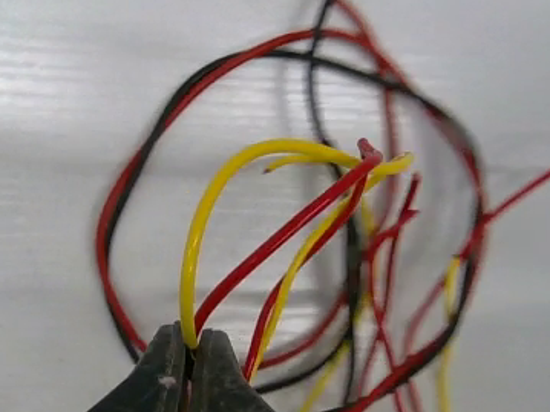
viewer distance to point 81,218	8 inches
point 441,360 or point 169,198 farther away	Point 441,360
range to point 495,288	10 inches
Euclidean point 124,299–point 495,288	6 inches
